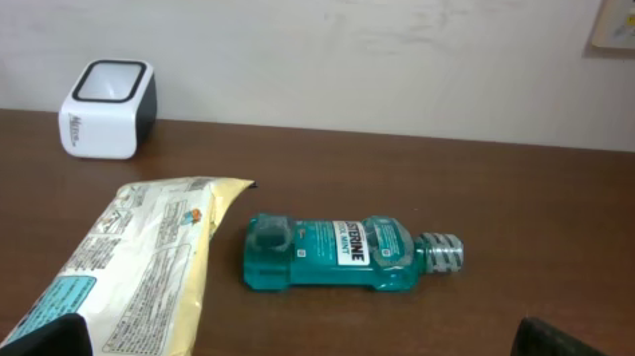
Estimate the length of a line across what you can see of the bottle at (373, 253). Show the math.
Actual size ≈ 17.5 cm
Edge pixels: (244, 252), (462, 254)
Size in the image = √((462 - 244)² + (254 - 252)²) = 218 px
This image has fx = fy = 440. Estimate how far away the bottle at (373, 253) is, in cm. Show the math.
Distance from the camera = focal length × actual size / size in the image = 440 × 17.5 / 218 = 35.3 cm
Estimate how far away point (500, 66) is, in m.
0.57
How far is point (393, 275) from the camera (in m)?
0.33
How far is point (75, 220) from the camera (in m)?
0.41
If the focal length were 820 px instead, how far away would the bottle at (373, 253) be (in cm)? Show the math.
Distance from the camera = focal length × actual size / size in the image = 820 × 17.5 / 218 = 65.8 cm
